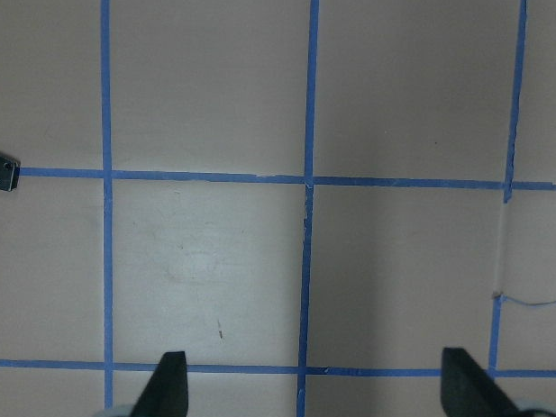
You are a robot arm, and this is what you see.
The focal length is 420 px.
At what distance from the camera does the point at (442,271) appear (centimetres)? That's 52.1 cm.
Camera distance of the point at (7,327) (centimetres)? 52.6 cm from the camera.
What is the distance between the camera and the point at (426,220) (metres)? Looks like 0.512 m.
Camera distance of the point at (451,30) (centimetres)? Estimated at 48.1 cm.
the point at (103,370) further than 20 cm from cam yes
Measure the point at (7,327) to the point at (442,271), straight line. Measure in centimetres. ~54.3 cm
